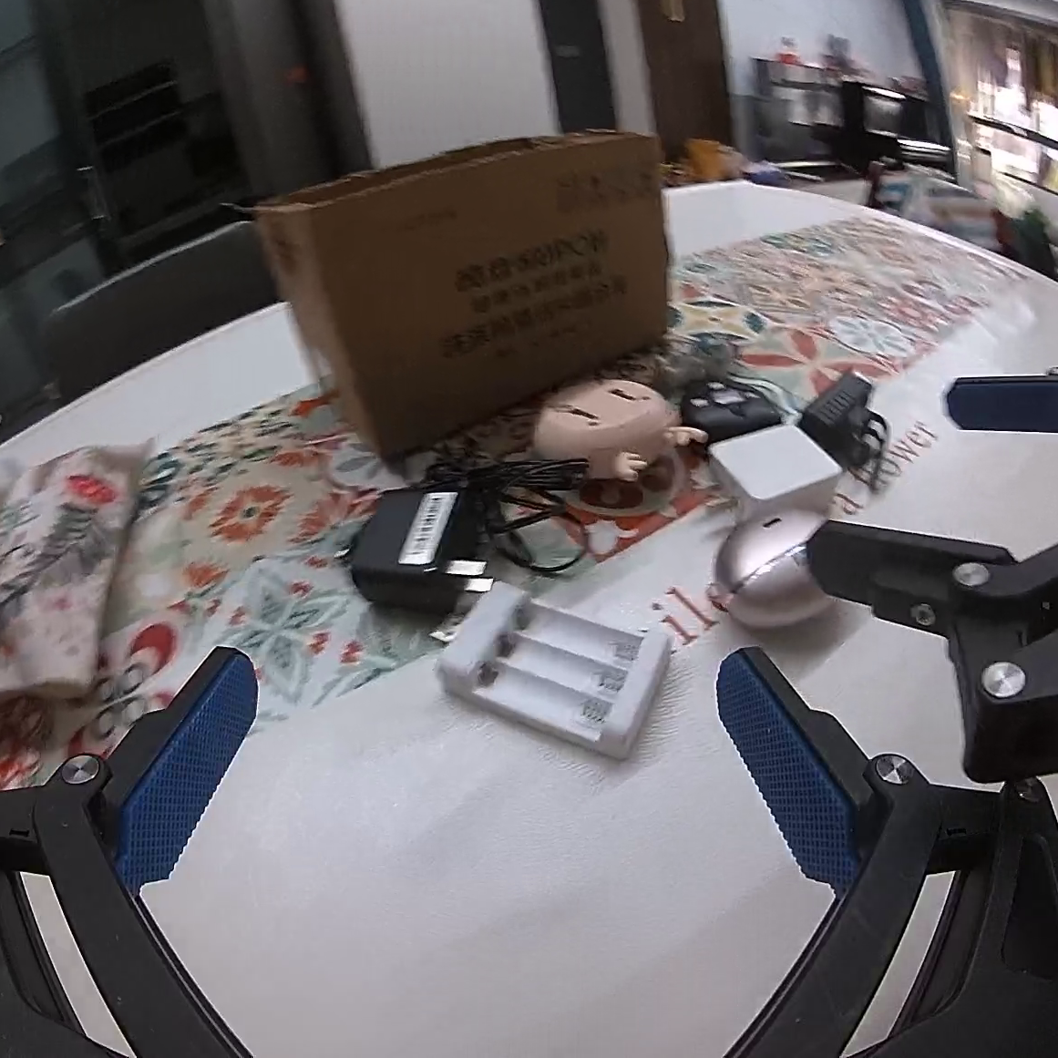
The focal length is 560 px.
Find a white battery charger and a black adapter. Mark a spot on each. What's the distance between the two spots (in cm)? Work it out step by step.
White battery charger: pixel (550, 669), depth ≈ 19.6 cm
Black adapter: pixel (419, 546), depth ≈ 22.1 cm
Offset in the image plane ≈ 6.6 cm
Depth offset = 22.1 − 19.6 = 2.5 cm
Straight-line distance = √(offset in the image plane² + depth offset²) = √(6.6² + 2.5²) = 7.1 cm
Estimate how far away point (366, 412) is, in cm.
29.0
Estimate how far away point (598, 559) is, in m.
0.239
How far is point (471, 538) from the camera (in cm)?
23.8
